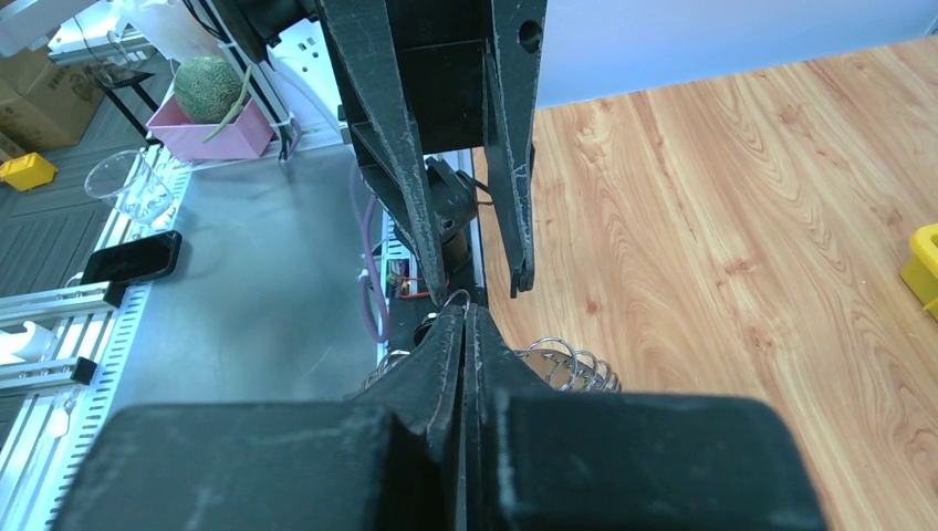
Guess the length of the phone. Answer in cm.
15.0 centimetres end to end.
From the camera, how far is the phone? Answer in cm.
67.8 centimetres.
